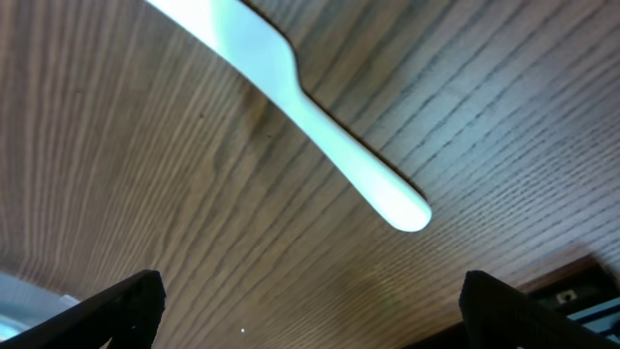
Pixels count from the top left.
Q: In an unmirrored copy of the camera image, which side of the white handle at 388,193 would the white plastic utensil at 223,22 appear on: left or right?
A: Left.
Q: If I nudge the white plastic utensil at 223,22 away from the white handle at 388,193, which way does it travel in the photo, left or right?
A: Left.
